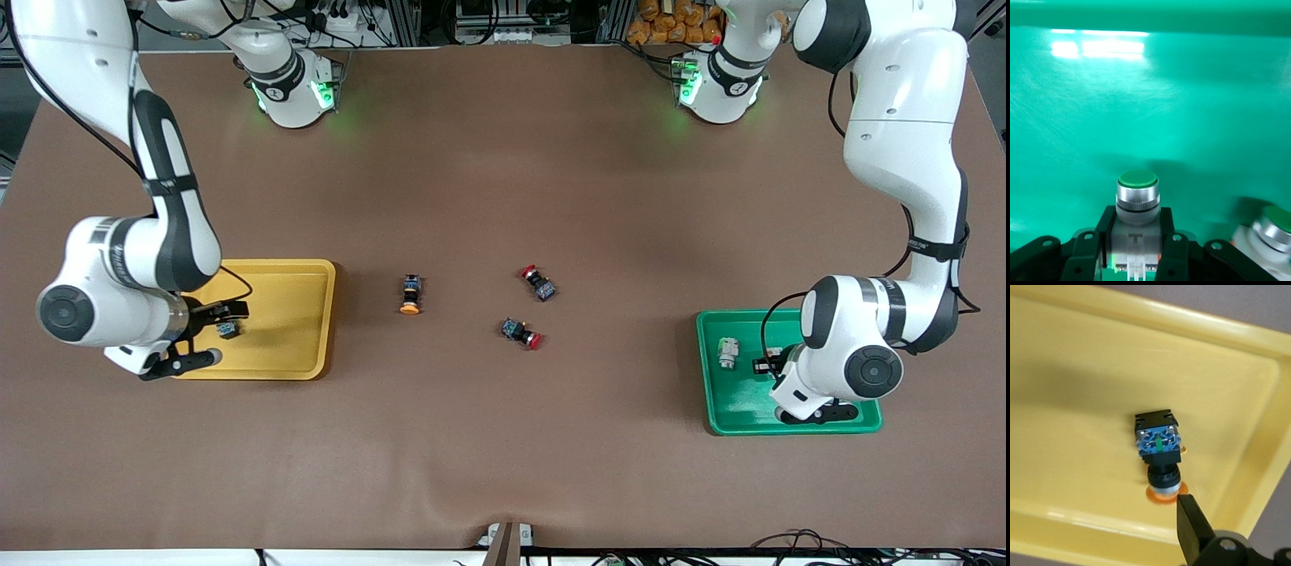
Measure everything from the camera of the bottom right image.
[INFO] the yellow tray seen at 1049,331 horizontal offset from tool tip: Left: 3.5 cm.
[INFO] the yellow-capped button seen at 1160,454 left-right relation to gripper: Right.
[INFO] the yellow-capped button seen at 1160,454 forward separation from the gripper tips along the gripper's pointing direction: 9.1 cm.
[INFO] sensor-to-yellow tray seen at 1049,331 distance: 25.0 cm.
